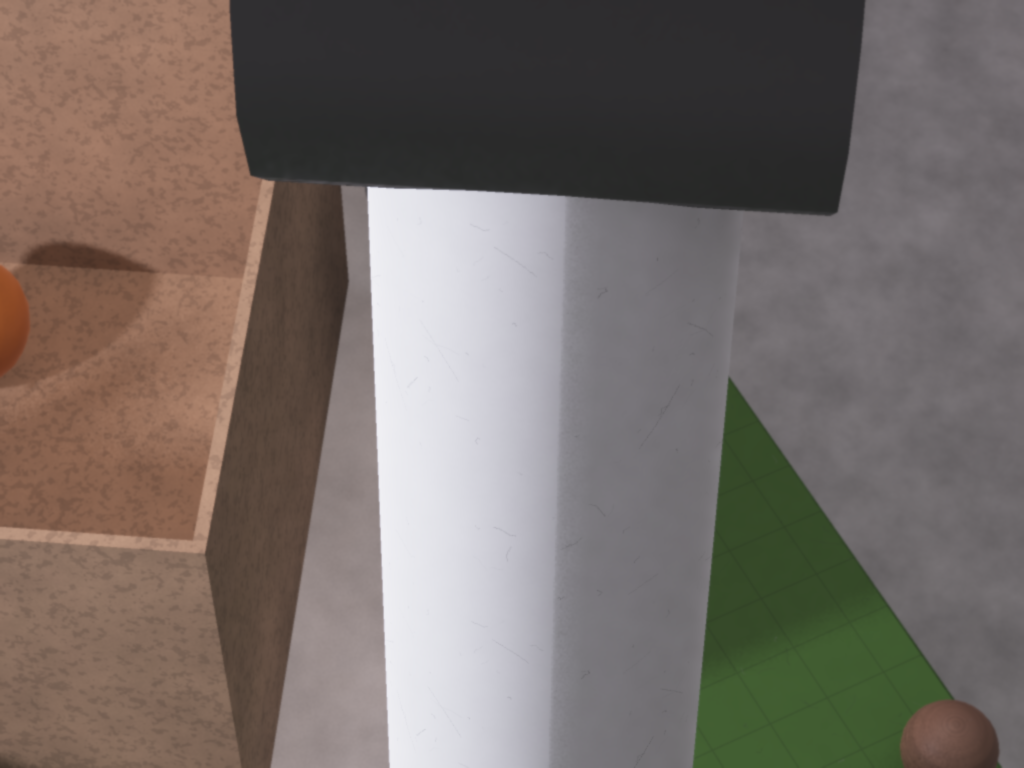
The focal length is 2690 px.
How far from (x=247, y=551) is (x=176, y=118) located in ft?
0.83

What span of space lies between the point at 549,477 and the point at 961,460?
5.502 feet

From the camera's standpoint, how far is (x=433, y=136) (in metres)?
0.42

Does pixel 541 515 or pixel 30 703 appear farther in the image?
pixel 30 703

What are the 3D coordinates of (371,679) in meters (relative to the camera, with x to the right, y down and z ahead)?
(-0.059, 0.125, 1.132)

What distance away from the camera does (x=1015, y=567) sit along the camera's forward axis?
2.06 meters

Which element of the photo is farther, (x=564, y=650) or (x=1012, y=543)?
(x=1012, y=543)

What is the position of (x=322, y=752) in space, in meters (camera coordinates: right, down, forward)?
(-0.078, 0.153, 1.111)

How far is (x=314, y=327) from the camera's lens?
45.31 inches

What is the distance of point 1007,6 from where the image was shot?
242.5cm

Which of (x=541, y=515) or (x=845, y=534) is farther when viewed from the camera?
(x=845, y=534)

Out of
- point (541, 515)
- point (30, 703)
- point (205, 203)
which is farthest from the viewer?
point (205, 203)

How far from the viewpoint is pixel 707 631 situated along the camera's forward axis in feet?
3.77

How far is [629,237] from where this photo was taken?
44.4 cm

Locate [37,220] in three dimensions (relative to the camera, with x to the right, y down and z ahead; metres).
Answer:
(-0.219, -0.075, 1.240)

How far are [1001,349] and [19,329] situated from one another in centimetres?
117.0

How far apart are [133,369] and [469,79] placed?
83.8cm

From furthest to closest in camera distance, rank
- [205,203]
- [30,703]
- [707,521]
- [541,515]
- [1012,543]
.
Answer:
[1012,543], [205,203], [30,703], [707,521], [541,515]

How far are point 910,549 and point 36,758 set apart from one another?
114.7cm

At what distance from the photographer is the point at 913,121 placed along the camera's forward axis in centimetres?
234.1

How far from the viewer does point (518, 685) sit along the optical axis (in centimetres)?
52.5

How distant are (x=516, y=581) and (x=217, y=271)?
773mm

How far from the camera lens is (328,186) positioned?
1166mm
